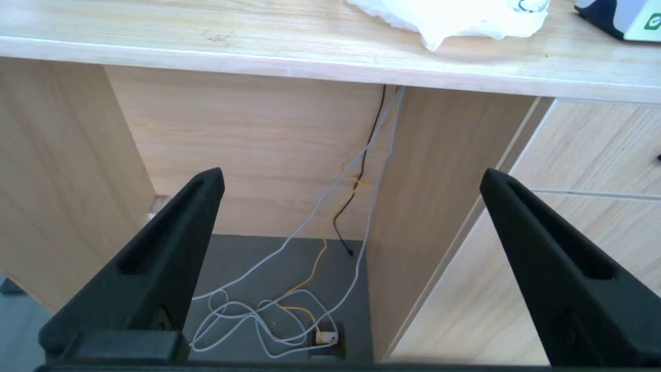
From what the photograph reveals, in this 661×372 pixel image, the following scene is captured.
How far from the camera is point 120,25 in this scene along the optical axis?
1.089 feet

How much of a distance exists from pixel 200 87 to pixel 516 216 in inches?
35.75

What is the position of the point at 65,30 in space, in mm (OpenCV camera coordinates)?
(-238, -143, 310)

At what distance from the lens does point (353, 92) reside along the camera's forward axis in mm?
885

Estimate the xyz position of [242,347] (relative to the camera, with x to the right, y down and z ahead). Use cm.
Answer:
(-27.8, 48.7, 107.7)

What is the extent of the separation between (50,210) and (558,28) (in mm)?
921

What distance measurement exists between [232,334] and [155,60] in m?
0.99

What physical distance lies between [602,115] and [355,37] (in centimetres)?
25.6

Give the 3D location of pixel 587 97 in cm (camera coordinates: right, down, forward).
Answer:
(24.3, -8.9, 33.1)

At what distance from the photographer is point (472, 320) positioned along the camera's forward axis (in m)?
0.72

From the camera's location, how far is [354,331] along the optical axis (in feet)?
3.70

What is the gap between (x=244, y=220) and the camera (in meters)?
1.27

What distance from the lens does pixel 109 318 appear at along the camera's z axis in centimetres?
7.1

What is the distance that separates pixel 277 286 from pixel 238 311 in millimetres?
149

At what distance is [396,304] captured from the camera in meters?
0.85

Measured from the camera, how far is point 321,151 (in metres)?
1.02

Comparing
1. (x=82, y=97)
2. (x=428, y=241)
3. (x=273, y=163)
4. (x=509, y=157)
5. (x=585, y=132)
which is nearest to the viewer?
(x=585, y=132)

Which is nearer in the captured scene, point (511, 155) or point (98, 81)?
point (511, 155)

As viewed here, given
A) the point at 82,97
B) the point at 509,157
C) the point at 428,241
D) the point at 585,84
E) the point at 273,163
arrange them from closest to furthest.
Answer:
the point at 585,84 → the point at 509,157 → the point at 428,241 → the point at 82,97 → the point at 273,163

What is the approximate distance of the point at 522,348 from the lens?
2.754 feet

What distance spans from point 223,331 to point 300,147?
633 millimetres

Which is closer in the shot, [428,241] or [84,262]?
[428,241]

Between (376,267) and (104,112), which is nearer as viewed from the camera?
(104,112)
